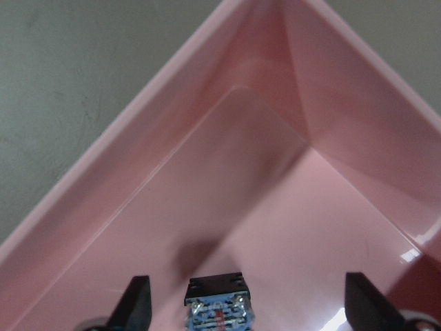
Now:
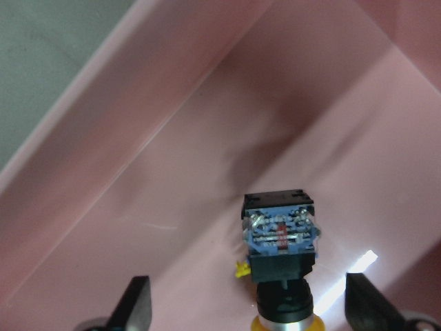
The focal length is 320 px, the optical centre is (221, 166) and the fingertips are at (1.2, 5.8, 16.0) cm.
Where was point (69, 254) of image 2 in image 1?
out of view
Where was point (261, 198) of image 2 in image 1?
[203, 284]
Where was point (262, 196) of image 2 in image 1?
[205, 282]
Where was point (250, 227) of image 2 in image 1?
[191, 314]
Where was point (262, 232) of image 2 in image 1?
[202, 319]
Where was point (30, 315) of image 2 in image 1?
out of view
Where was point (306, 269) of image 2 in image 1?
out of view
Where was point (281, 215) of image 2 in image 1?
[218, 302]
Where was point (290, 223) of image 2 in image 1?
[226, 310]
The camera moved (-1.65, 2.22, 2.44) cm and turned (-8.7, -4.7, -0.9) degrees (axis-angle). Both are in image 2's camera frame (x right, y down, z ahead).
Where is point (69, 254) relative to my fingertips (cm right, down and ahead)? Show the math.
Match in image 1: out of view, so can't triangulate
Depth by eye ≈ 18.9 cm
Right of the camera = (x − centre x) × depth / focal length = (69 − 221) × 18.9 / 320 = -9.0 cm
Down from the camera = (y − centre y) × depth / focal length = (254 − 166) × 18.9 / 320 = 5.2 cm
Offset = (right, down, depth) − fingertips = (-9.0, 5.2, 18.9) − (1.2, 5.8, 16.0) = (-10.2, -0.6, 2.9) cm
Would the fingertips close on that exact spot? no
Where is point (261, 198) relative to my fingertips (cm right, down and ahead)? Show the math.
Match in image 1: (203, 284)
Lens distortion: small
Corrected for the turn = (203, 284) rotated by (8.7, 4.7, 0.9) degrees = (228, 231)
Disparity in x = 228 − 261 = -33 px
Pixels from centre = 228 − 221 = 7 px
Depth = (focal length × move right − pixels from centre × move ahead) / disparity = (320 × (-1.65) − 7 × 2.44) / (-33) = (-528 − 17.08) / (-33) = -545.08 / (-33) = 16.5 cm
Right of the camera = (x − centre x) × depth / focal length = (261 − 221) × 16.5 / 320 = 2.1 cm
Down from the camera = (y − centre y) × depth / focal length = (198 − 166) × 16.5 / 320 = 1.6 cm
Offset = (right, down, depth) − fingertips = (2.1, 1.6, 16.5) − (1.2, 5.8, 16.0) = (0.9, -4.2, 0.5) cm
Would the fingertips close on that exact spot? no
